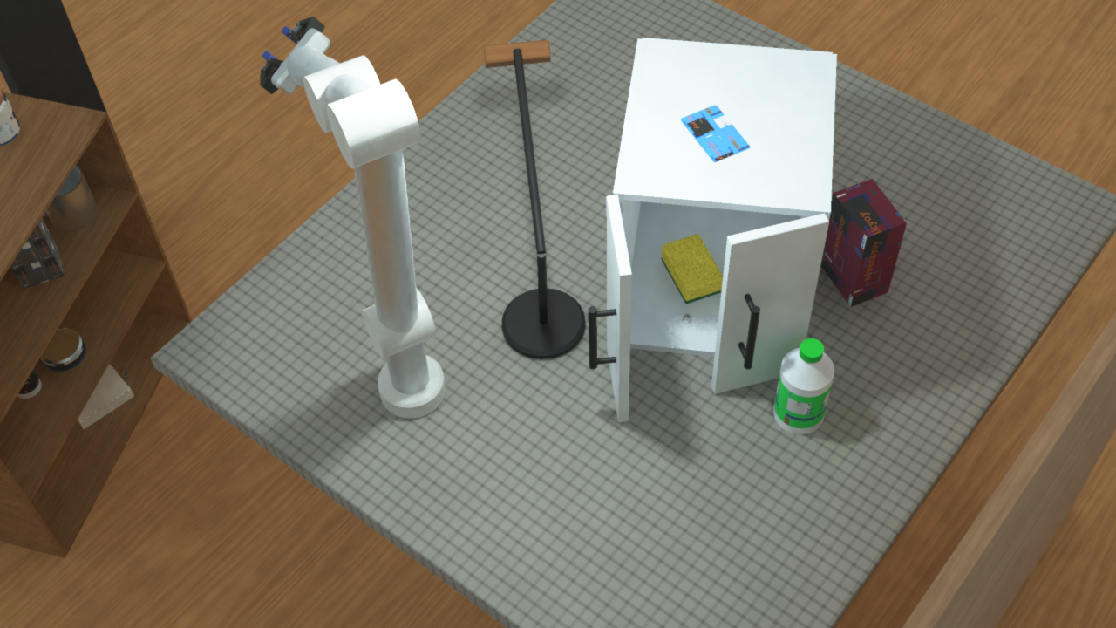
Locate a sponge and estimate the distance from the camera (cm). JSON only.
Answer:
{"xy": [692, 269], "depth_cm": 200.3}

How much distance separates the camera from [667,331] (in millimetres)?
1981

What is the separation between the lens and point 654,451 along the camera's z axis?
187.9cm

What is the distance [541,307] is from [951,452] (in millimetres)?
584

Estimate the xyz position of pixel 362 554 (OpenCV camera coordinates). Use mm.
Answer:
(-381, 468, 2722)

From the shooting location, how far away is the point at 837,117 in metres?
2.233

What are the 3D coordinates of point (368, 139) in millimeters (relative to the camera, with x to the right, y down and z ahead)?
(-190, -174, 1400)

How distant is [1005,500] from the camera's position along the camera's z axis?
4.042 ft

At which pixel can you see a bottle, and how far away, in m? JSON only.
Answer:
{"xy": [804, 388], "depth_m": 1.801}

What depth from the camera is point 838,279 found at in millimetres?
2016

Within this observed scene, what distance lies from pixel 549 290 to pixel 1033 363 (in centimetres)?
137.2

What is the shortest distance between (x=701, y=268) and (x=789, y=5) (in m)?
1.811

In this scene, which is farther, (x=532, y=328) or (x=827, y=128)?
(x=532, y=328)

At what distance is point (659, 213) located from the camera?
211.1 centimetres

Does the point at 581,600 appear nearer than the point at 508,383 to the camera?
Yes

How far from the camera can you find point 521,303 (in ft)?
6.592

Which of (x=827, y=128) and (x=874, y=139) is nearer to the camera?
(x=827, y=128)

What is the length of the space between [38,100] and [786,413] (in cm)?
153.5

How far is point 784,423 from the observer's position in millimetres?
1883
